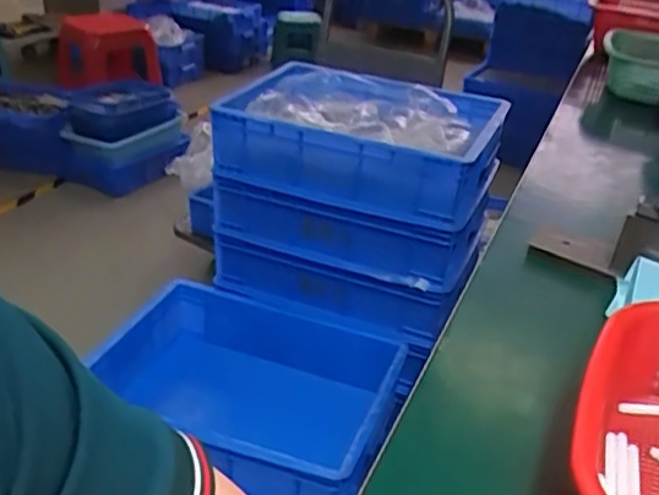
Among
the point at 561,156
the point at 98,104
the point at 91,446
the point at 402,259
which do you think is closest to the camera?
the point at 91,446

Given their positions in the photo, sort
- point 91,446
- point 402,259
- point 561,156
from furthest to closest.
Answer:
1. point 402,259
2. point 561,156
3. point 91,446

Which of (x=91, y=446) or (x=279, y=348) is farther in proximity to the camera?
(x=279, y=348)

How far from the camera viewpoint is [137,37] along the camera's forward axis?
2631 millimetres

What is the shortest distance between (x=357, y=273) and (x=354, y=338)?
115mm

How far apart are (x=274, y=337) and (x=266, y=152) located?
315 mm

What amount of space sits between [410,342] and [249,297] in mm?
279

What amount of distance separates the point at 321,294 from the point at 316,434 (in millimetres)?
235

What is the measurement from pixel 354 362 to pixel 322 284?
135 mm

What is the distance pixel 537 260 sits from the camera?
0.663 m

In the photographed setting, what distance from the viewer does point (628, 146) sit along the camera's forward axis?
992mm

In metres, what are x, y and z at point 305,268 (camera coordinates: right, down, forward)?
(-0.038, 0.034, 1.117)

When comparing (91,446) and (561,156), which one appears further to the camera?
(561,156)

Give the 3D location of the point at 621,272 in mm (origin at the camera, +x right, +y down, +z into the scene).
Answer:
(257, 22, 620)

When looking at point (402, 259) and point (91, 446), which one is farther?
point (402, 259)

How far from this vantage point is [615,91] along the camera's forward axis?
1.111 metres

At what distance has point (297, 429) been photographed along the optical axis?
117.6 cm

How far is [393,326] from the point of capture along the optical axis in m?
1.085

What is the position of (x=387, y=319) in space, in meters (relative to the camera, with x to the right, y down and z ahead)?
(0.090, 0.111, 1.088)

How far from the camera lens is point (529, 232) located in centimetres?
70.8

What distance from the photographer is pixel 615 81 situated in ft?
3.527

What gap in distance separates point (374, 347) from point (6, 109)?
1862 millimetres

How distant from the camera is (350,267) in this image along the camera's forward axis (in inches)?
42.16
